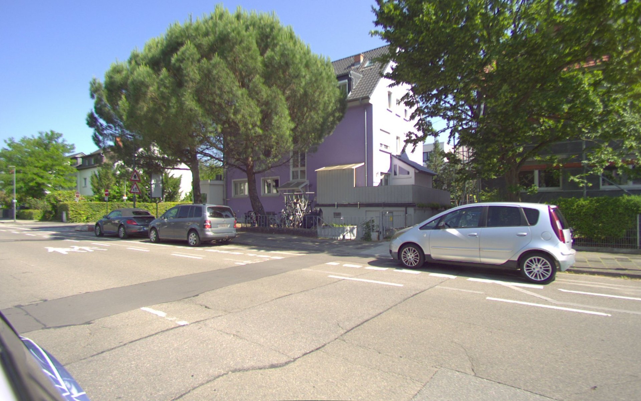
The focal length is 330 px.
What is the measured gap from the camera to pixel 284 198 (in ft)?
68.0

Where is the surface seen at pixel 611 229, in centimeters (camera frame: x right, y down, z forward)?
(834, 82, 939)

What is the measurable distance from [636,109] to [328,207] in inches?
553

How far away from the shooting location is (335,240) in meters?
14.6

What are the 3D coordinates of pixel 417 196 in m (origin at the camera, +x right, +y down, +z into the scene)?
(5.46, -0.15, 17.89)

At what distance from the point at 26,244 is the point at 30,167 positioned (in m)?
34.7

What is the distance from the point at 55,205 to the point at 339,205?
32.6 m

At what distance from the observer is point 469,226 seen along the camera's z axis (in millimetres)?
7222

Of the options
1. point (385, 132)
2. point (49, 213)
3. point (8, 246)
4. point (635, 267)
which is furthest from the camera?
point (49, 213)

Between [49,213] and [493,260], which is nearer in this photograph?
[493,260]

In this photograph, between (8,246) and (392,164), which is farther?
(392,164)

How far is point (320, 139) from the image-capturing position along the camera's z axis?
15406 mm

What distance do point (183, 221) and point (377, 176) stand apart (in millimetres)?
12038

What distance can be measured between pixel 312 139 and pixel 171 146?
717 cm

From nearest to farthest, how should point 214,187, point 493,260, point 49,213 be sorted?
point 493,260
point 214,187
point 49,213

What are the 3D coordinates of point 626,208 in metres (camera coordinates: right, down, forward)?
(8.64, 0.24, 9.25)

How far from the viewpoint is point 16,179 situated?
38.3 m

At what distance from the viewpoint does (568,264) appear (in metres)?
6.52

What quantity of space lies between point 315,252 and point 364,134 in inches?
437

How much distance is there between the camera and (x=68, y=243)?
14742 mm

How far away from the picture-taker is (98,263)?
8.97 m

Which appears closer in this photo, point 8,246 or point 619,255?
point 619,255

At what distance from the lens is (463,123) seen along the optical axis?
13085mm
